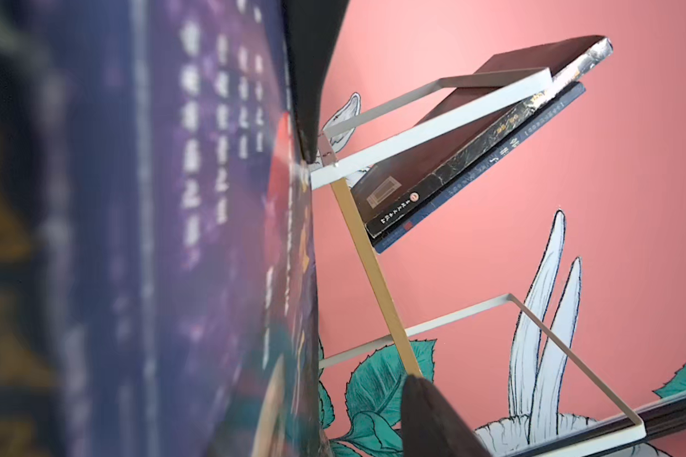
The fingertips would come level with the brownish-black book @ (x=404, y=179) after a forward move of 209 mm.
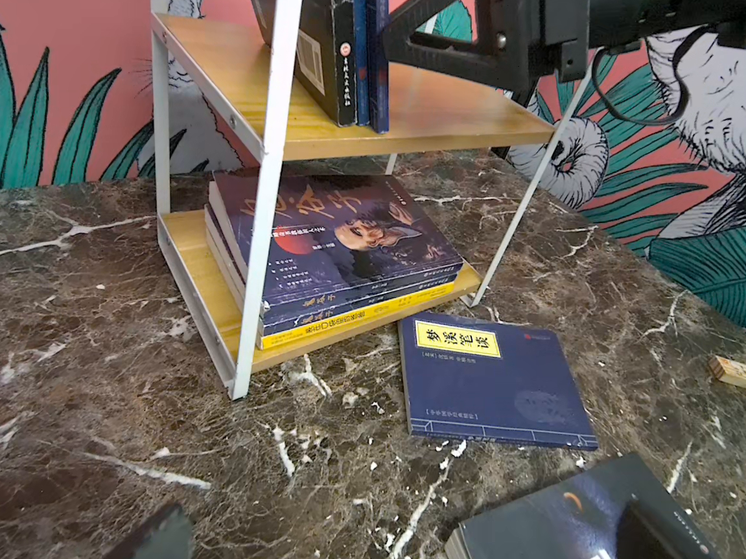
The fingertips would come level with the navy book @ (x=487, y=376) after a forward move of 286 mm.
